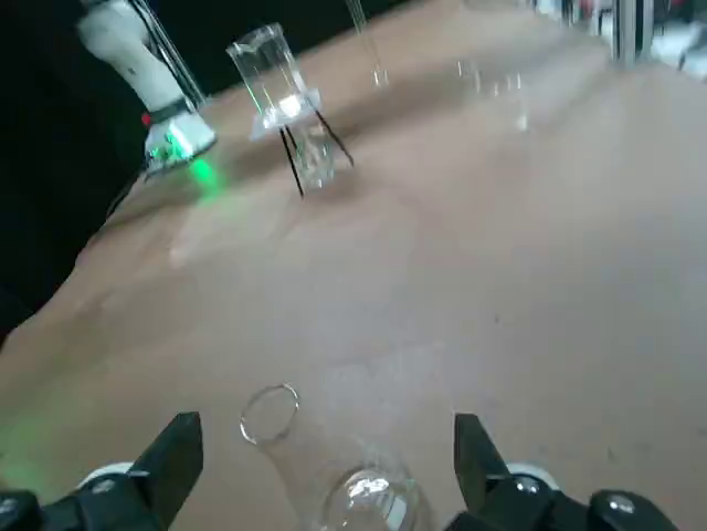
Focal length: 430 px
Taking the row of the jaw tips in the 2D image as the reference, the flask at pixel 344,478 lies below it.
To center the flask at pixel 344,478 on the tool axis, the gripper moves 1 mm to the left and 137 mm down.
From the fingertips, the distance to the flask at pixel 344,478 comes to 221 mm.
